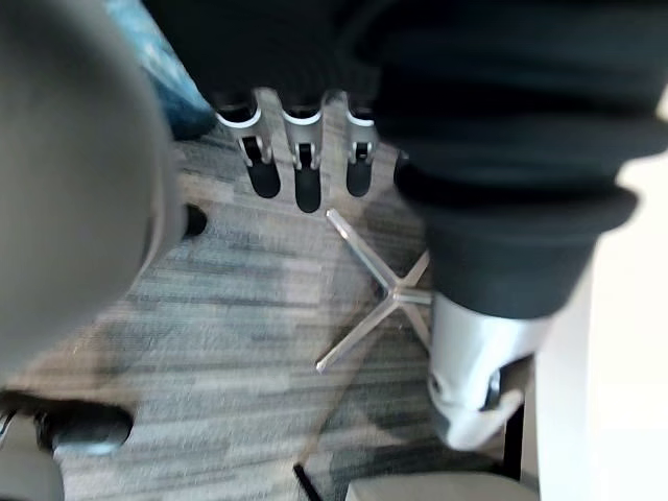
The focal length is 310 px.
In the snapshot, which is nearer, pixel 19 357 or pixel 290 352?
pixel 19 357

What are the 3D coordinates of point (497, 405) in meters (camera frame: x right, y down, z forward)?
(0.036, 0.034, 0.074)

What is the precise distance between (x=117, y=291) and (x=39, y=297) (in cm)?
5.9

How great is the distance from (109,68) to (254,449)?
0.663 meters

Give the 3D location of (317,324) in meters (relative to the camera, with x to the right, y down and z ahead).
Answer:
(-0.056, 0.140, 0.678)

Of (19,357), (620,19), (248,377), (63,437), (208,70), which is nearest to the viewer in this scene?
(620,19)

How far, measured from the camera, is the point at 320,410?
67.7 centimetres

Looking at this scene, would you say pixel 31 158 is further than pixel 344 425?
No

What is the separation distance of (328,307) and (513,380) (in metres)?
0.627

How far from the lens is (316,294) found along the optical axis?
0.678 meters

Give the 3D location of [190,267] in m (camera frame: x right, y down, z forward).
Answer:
(-0.276, 0.016, 0.569)

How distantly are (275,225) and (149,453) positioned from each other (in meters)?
0.454

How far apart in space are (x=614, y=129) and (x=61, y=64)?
165mm

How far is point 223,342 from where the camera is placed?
23.39 inches

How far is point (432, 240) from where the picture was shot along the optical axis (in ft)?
0.211

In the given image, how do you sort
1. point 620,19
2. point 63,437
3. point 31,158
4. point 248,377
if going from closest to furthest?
point 620,19, point 31,158, point 63,437, point 248,377

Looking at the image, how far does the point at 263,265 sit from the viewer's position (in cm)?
62.9

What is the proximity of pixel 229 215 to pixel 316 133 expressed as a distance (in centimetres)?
50.4

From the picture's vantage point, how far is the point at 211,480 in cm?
57.9

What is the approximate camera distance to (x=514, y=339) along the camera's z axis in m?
0.064

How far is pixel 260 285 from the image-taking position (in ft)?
2.052

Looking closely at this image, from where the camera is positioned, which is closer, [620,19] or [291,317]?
[620,19]

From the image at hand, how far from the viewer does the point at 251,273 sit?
0.617m
